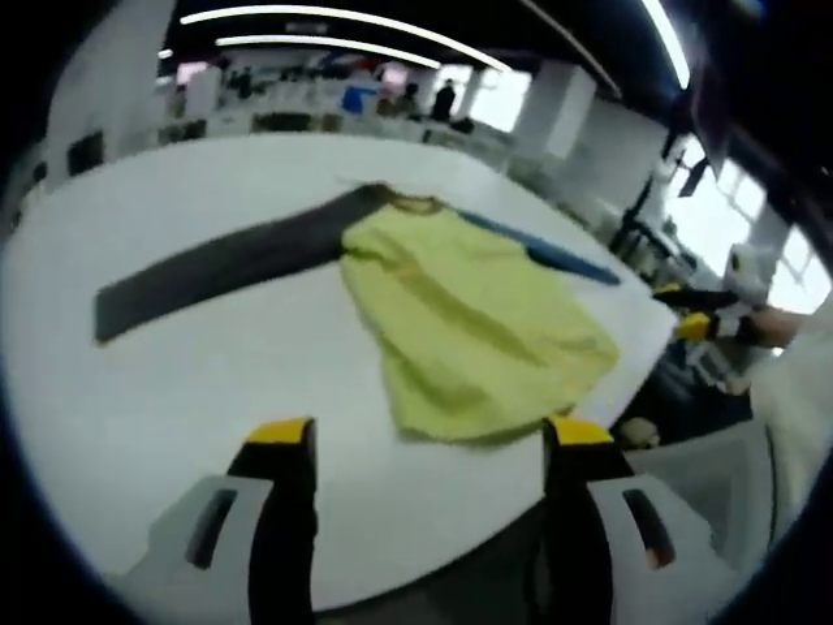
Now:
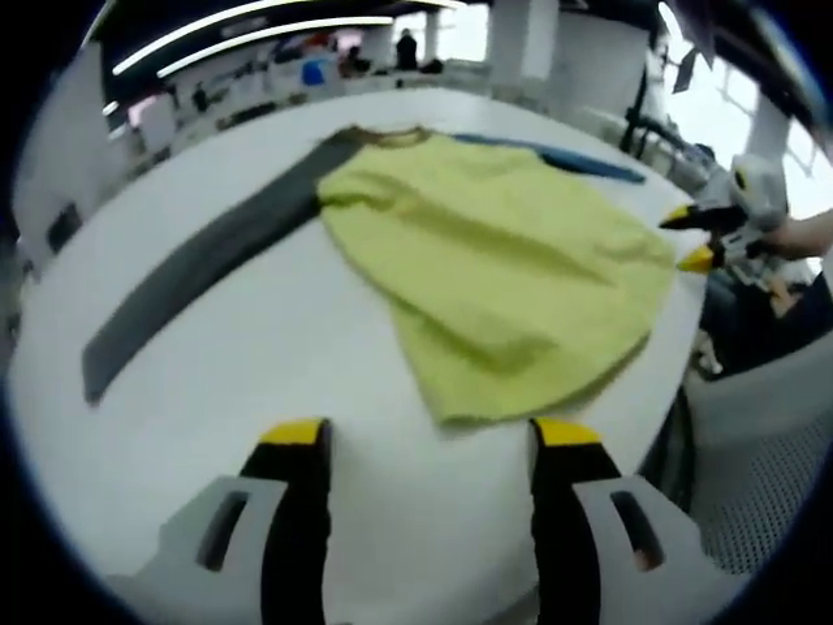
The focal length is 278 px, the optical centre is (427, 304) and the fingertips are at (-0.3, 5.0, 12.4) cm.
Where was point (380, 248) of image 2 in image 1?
[382, 302]
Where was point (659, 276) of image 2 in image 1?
[598, 366]
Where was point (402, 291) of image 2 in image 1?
[391, 337]
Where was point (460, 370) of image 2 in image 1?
[420, 400]
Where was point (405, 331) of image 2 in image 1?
[387, 366]
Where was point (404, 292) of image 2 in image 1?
[392, 339]
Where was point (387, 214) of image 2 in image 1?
[392, 274]
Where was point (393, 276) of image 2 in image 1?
[387, 325]
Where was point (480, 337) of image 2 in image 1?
[439, 382]
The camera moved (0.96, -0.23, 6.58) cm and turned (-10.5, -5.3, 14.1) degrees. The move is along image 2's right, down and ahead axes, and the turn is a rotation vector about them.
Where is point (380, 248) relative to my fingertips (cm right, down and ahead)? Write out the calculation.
Match in image 1: (382, 302)
Lens distortion: small
Corrected for the turn = (382, 302) rotated by (10.5, 5.3, -14.1) degrees = (402, 259)
Disparity in x = 402 - 380 = 22 px
Pixels from centre = 402 - 427 = -25 px
Depth = (focal length * move right - pixels from centre * move ahead) / disparity = (278 * 0.96 - (-25) * 6.58) / 22 = (266.88 - (-164.5)) / 22 = 431.38 / 22 = 19.6 cm
Right of the camera ≈ -3.4 cm
Down from the camera ≈ -4.1 cm
From the fingertips = (right, down, depth) - fingertips = (-3.4, -4.1, 19.6) - (-0.3, 5.0, 12.4) = (-3.1, -9.1, 7.2) cm
Between the fingers? no
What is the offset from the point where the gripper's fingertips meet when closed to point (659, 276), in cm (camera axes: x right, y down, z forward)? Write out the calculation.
Match in image 1: (598, 366)
Lens distortion: too large to triangulate
Depth ≈ 19.2 cm
Right of the camera ≈ 21.8 cm
Down from the camera ≈ -2.6 cm
From the fingertips = (right, down, depth) - fingertips = (21.8, -2.6, 19.2) - (-0.3, 5.0, 12.4) = (22.1, -7.6, 6.8) cm
Between the fingers? no
